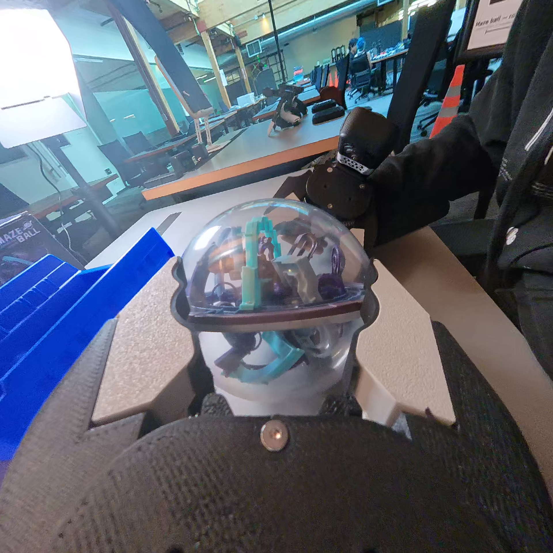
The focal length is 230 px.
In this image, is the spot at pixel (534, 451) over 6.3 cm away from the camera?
yep
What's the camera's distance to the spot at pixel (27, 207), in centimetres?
182.4 cm
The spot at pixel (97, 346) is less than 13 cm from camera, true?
yep
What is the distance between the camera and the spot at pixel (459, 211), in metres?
1.465 m
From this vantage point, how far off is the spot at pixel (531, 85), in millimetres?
206 mm
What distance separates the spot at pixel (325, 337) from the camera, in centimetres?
13.1 cm
